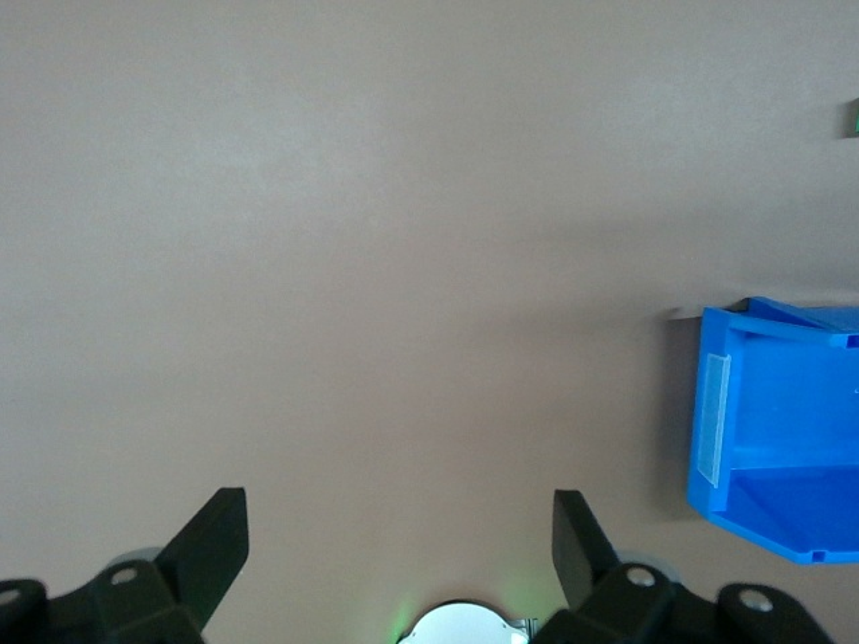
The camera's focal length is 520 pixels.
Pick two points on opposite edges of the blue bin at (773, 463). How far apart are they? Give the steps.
Physical size ~ 25.9 cm
Edge pixels: (773, 301), (773, 550)
Size in pixels = 550 - 301 = 249 px
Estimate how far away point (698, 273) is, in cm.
59.4
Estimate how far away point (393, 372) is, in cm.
63.0
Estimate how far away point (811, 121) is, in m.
0.552
